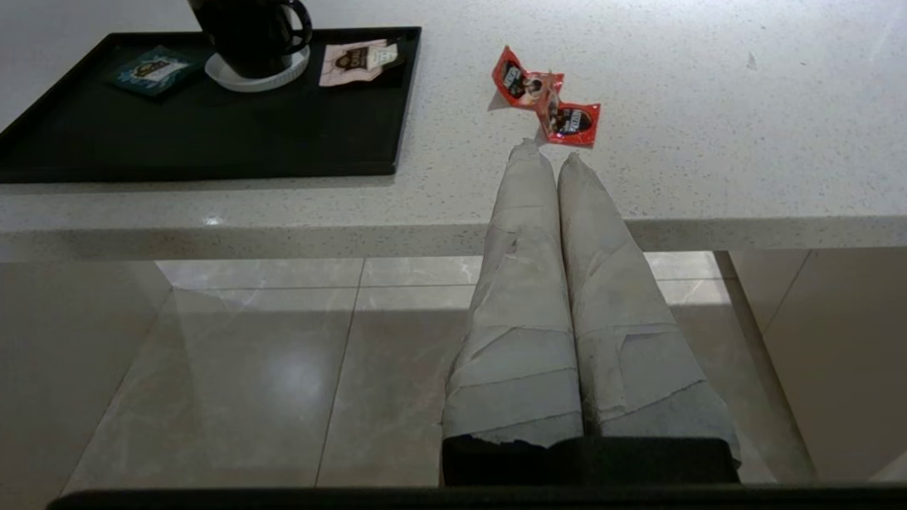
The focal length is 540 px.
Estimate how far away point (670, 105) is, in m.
0.51
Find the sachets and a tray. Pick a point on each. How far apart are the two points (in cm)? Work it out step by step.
Sachets: at (526, 79), depth ≈ 52.8 cm
Tray: at (225, 133), depth ≈ 48.1 cm
Gap across the image ≈ 27.9 cm
Depth gap = 52.8 − 48.1 = 4.7 cm
Straight-line distance = √(gap across the image² + depth gap²) = √(27.9² + 4.7²) = 28.3 cm
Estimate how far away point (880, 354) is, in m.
0.88
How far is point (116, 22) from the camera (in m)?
0.64
